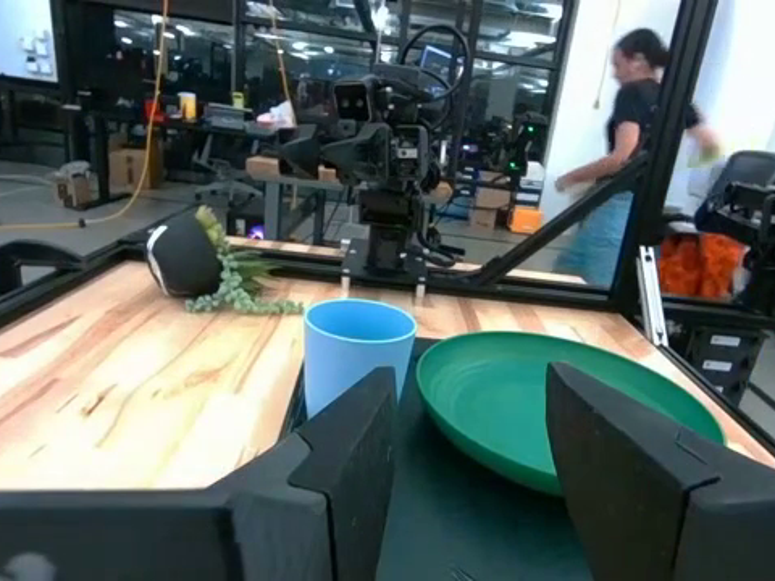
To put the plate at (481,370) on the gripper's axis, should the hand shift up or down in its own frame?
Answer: Down
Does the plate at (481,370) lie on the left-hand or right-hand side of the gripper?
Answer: Right
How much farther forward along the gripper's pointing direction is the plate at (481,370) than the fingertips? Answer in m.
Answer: Around 0.371 metres
